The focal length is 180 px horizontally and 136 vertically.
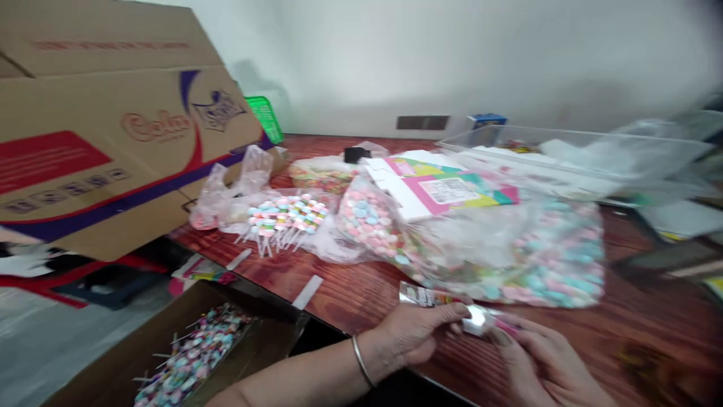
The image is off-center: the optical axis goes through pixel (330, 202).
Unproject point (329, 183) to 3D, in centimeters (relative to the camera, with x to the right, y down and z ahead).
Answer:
(-0.5, -8.5, 61.5)

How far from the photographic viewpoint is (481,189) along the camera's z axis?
1.394 feet

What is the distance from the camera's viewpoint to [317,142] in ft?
3.93

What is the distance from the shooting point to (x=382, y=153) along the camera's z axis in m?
0.73

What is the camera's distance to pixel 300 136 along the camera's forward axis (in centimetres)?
127.6

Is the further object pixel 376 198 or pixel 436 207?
pixel 376 198

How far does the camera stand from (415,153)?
54.4 centimetres

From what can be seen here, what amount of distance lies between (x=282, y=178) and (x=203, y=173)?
1.000 feet

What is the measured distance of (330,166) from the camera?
2.015ft

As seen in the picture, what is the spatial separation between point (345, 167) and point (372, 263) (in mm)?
400

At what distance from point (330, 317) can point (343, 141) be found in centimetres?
120.6

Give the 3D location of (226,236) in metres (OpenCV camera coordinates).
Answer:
(-0.317, 0.140, 0.540)

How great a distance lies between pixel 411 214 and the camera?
0.36 meters

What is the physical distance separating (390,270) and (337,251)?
12.7 centimetres

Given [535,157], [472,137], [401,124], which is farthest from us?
[401,124]

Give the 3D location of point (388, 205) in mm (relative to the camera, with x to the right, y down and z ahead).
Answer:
(125, 9, 395)

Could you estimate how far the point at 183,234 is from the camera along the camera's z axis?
0.57 metres

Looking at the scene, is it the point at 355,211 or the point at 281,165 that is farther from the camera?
the point at 281,165

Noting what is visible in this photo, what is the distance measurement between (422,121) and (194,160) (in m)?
1.07

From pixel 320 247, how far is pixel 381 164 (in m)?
0.33

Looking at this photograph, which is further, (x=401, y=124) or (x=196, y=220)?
(x=401, y=124)

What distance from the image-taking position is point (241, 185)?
1.881 feet

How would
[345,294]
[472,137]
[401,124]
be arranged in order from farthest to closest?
[401,124]
[472,137]
[345,294]
